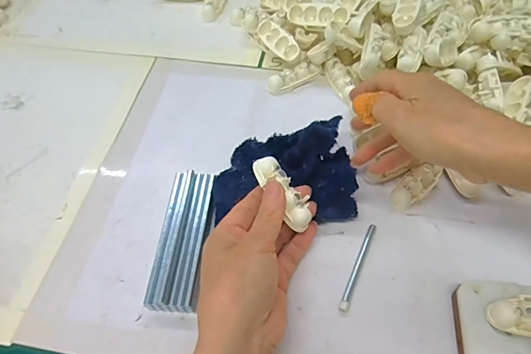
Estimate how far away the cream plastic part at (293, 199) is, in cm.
31.2
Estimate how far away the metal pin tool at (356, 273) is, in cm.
32.5
